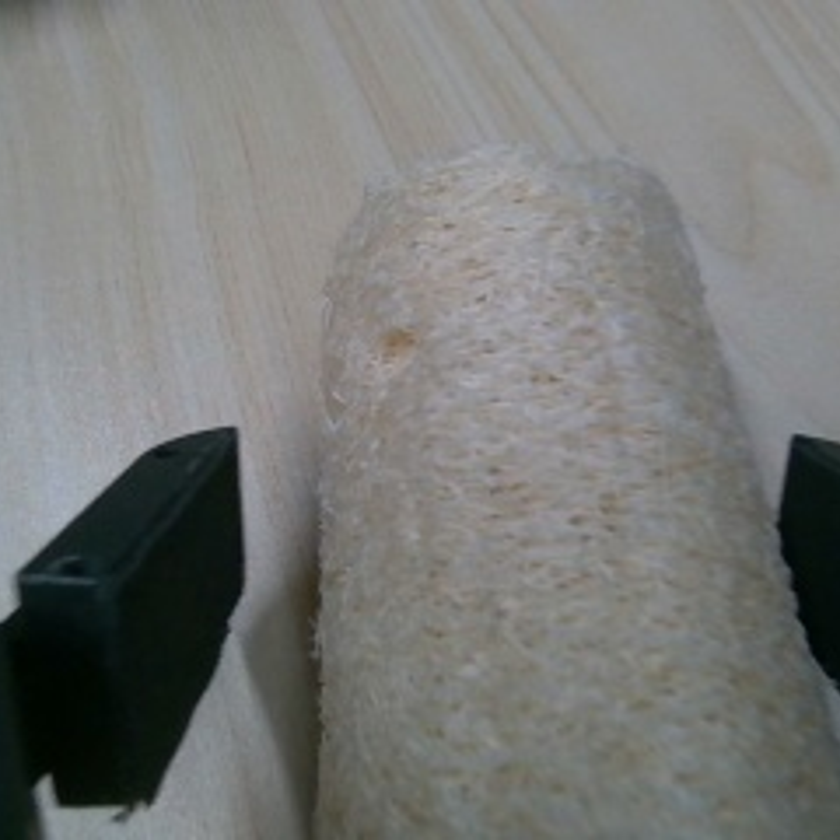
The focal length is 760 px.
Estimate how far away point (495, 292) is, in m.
0.074
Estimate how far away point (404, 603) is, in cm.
6.6
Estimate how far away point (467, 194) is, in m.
0.080
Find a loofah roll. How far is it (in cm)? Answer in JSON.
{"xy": [575, 694], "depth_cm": 5.7}
